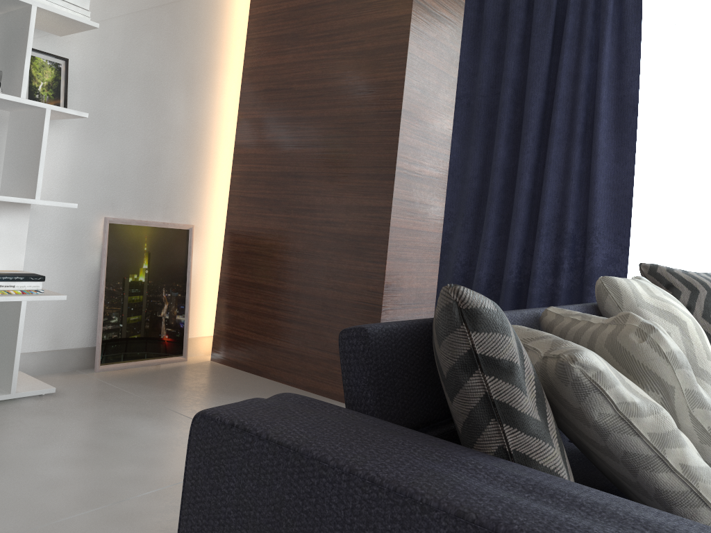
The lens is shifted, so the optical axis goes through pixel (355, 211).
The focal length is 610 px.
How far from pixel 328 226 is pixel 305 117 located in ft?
1.82

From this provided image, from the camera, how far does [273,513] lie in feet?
2.25

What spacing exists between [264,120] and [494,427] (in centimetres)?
260

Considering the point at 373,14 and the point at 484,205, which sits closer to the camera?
the point at 373,14

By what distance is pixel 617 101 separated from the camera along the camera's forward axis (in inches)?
146

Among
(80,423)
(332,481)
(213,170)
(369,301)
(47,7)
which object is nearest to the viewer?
(332,481)

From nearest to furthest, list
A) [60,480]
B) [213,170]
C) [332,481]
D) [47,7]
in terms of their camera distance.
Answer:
[332,481]
[60,480]
[47,7]
[213,170]

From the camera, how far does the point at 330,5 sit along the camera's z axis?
9.62ft

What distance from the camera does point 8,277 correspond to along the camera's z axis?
2248 millimetres

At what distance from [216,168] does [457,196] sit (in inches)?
68.8

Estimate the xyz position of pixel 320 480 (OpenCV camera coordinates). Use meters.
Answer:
(-0.04, 0.29, 0.65)

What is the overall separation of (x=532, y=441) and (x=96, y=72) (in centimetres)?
261

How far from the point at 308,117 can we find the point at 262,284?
2.79 feet

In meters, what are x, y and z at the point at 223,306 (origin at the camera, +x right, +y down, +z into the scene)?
(-0.68, 0.49, 3.19)

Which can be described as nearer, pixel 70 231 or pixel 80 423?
pixel 80 423

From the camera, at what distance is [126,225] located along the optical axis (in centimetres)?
291

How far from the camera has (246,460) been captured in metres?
0.72

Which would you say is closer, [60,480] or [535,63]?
[60,480]

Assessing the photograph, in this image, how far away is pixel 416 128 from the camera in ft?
8.94

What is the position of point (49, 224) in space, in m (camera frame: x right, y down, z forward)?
(-1.31, 0.05, 2.63)

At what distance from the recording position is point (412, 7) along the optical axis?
2.64 meters

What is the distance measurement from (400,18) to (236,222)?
132 cm

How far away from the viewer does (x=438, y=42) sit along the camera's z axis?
2.83 metres
